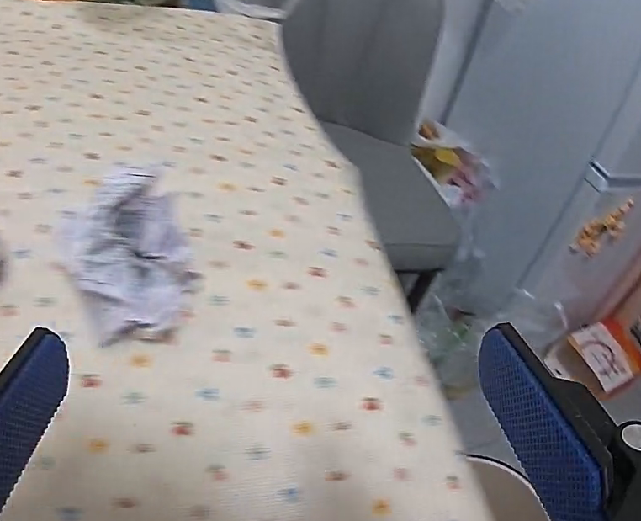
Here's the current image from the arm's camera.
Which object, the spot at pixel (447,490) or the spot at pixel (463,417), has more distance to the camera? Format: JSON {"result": "spot at pixel (463,417)"}
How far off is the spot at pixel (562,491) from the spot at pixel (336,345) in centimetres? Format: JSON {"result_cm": 19.2}
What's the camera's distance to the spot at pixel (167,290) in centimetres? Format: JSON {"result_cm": 22.1}
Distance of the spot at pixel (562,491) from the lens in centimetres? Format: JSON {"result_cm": 7.7}
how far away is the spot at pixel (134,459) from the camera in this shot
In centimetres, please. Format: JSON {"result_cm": 19.1}
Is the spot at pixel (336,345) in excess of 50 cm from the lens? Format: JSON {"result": false}
